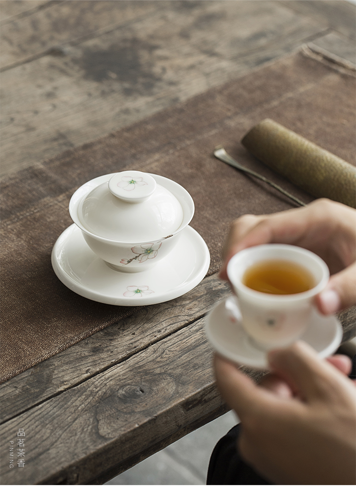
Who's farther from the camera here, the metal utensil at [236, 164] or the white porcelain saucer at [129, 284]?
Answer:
It would be the metal utensil.
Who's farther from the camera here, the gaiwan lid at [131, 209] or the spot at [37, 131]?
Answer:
It would be the spot at [37, 131].
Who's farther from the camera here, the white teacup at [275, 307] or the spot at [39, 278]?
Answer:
It would be the spot at [39, 278].
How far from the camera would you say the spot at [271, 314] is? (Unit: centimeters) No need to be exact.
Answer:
Depth: 44 centimeters.
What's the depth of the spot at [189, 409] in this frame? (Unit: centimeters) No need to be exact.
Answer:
Around 54 centimeters.
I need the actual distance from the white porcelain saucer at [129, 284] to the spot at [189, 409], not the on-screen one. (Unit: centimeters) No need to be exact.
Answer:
roughly 11 centimeters
